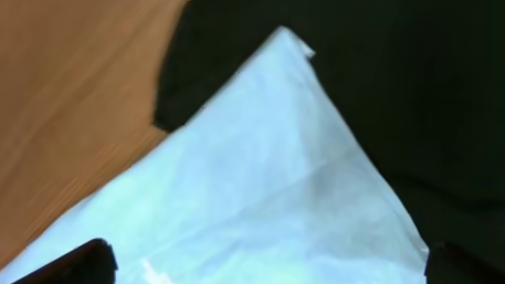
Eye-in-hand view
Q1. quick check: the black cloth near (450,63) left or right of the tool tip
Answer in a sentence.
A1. From the hand's current position, the black cloth near (450,63) is to the right.

